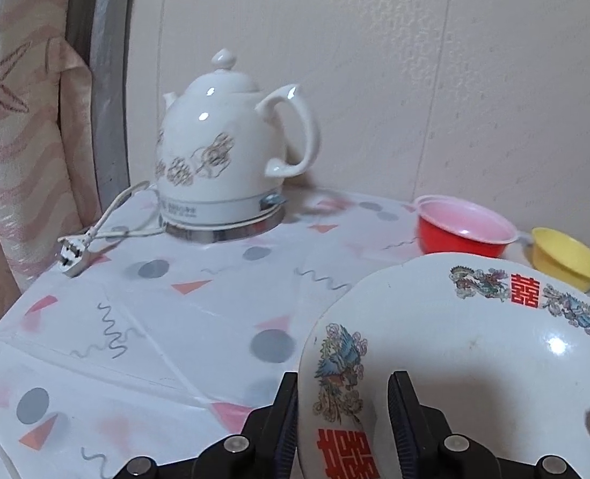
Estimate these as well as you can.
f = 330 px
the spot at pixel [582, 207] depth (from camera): 389 mm
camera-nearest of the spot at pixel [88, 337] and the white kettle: The spot at pixel [88, 337]
